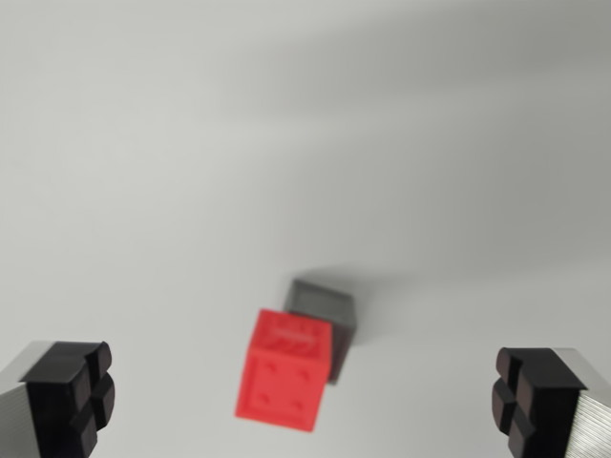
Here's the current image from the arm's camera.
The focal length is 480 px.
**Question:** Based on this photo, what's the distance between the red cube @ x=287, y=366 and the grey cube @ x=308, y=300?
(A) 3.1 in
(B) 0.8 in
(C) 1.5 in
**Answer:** (A)

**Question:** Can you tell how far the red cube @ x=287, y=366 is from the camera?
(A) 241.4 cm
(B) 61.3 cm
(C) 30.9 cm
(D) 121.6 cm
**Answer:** (C)

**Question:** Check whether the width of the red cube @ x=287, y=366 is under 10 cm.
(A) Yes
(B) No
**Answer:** (A)

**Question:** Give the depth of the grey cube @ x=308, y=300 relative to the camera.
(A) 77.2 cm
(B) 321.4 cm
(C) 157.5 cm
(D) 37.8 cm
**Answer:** (D)

